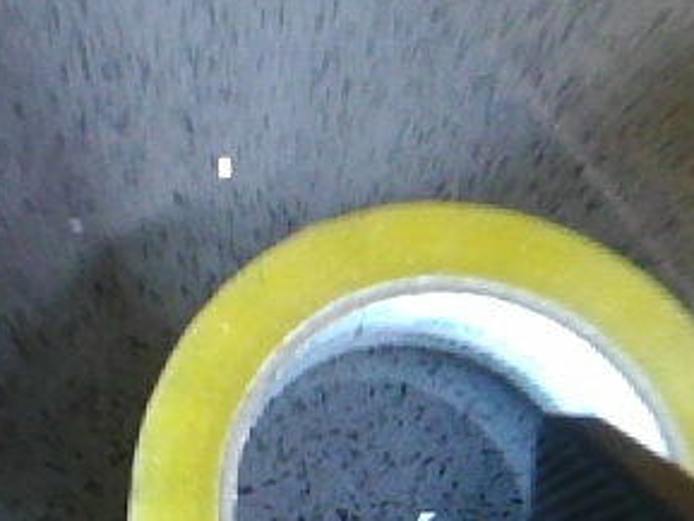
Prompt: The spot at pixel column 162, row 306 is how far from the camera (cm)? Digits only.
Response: 26.8

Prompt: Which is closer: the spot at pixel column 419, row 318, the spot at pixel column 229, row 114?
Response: spot at pixel column 419, row 318

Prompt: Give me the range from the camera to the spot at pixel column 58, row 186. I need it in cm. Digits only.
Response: 27.3

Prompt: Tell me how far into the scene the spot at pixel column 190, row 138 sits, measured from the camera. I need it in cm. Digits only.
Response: 28.0

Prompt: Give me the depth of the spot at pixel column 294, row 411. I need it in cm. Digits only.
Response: 26.4

